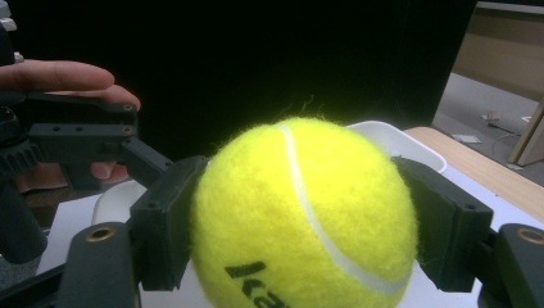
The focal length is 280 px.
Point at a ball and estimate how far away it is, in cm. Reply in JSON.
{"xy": [304, 222], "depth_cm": 6.2}
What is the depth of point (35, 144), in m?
0.139
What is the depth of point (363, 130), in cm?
29.9
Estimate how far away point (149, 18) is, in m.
0.750
